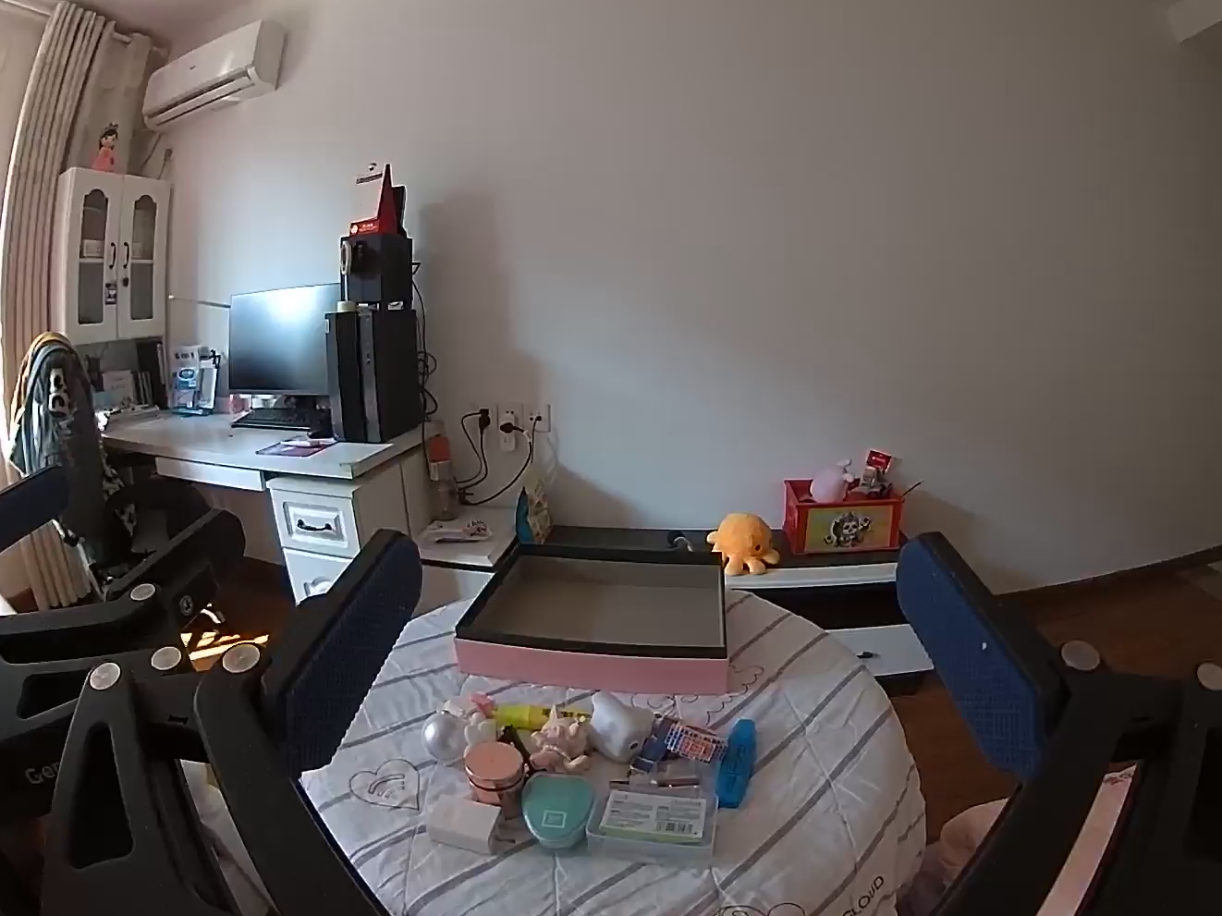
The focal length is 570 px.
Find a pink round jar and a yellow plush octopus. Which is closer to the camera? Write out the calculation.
Pink round jar: pixel (493, 766), depth ≈ 34.2 cm
Yellow plush octopus: pixel (742, 538), depth ≈ 145.9 cm
Depths: 34.2 < 145.9
Closer: pink round jar
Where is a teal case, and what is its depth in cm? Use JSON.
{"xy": [557, 811], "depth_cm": 32.1}
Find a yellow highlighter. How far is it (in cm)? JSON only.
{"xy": [528, 714], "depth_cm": 45.6}
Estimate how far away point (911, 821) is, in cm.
30.7
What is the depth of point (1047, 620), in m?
1.60
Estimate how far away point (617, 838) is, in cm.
29.5
